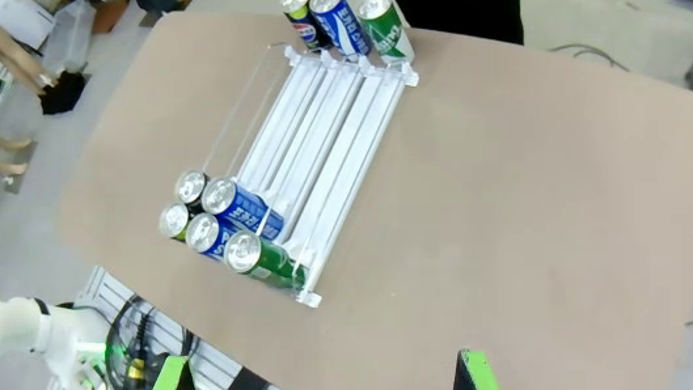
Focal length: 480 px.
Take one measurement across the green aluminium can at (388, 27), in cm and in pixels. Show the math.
Physical span ~ 5.2 cm
Edge pixels: (369, 37), (401, 21)
Span in the image = sqrt((401 - 369)**2 + (37 - 21)**2) = 36 px
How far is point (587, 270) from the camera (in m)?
0.525
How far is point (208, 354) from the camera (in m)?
0.869
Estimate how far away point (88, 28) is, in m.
2.821
